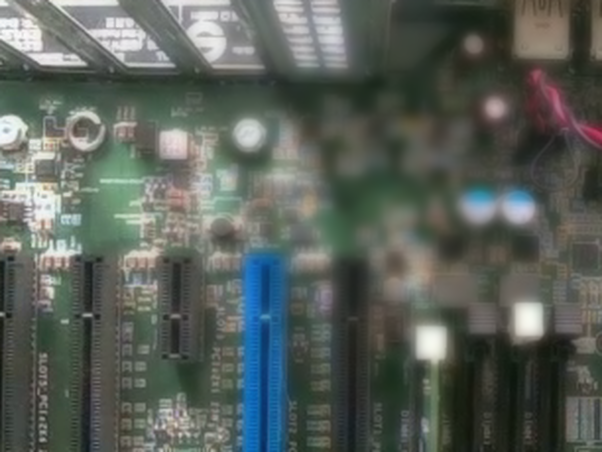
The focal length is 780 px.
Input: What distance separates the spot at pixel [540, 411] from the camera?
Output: ~0.181 meters.
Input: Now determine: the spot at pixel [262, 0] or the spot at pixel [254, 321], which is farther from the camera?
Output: The spot at pixel [254, 321].
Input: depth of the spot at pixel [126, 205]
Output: ~0.197 meters.
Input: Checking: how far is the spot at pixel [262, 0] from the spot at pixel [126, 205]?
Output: ~0.078 meters.
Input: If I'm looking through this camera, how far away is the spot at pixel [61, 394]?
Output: ~0.195 meters.
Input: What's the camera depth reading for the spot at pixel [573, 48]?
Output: ~0.182 meters.
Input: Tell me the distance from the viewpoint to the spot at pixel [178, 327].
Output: ~0.186 meters.
